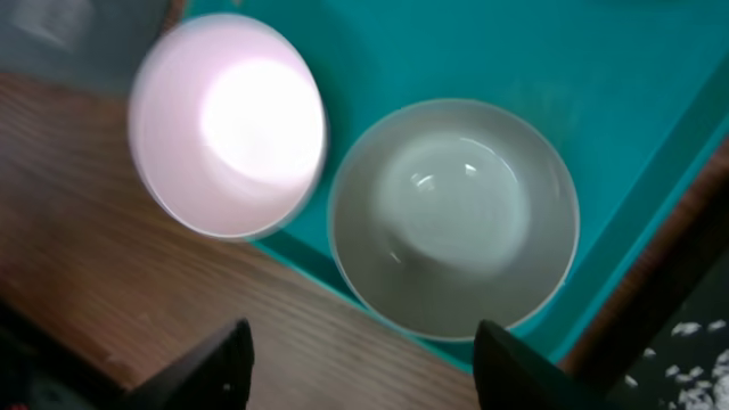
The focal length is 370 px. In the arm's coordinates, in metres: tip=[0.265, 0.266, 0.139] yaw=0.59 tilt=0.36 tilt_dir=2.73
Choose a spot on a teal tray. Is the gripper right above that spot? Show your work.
Teal tray: pixel (606, 68)
Spot straight below the gripper: (407, 232)
Gap right in the image ≈ 0.106 m
Gap up in the image ≈ 0.096 m
Image right, in the arm's axes = (cos(yaw), sin(yaw)) = (cos(0.59), sin(0.59)) = (0.831, 0.556)
Image up, in the arm's axes = (-sin(yaw), cos(yaw)) = (-0.556, 0.831)
Move = gap right × image right + gap up × image up = 0.106 × (0.831, 0.556) + 0.096 × (-0.556, 0.831) = (0.035, 0.139) m
Goal = tip + move = (0.265, 0.266) + (0.035, 0.139) = (0.300, 0.405) m
Distance to move = √(0.035² + 0.139²) = 0.143 m
Lined up (within 0.02 m)? 0.143 ≥ 0.02, so no
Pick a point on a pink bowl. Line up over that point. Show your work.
Pink bowl: pixel (229, 121)
Spot straight below the gripper: (407, 232)
Gap right in the image ≈ -0.111 m
Gap up in the image ≈ 0.068 m
Image right, in the arm's axes = (cos(yaw), sin(yaw)) = (cos(0.59), sin(0.59)) = (0.831, 0.556)
Image up, in the arm's axes = (-sin(yaw), cos(yaw)) = (-0.556, 0.831)
Move = gap right × image right + gap up × image up = -0.111 × (0.831, 0.556) + 0.068 × (-0.556, 0.831) = (-0.130, -0.005) m
Goal = tip + move = (0.265, 0.266) + (-0.130, -0.005) = (0.135, 0.261) m
Distance to move = √((-0.130)² + (-0.005)²) = 0.130 m
Lined up already (within 0.02 m)? 0.130 ≥ 0.02, so no
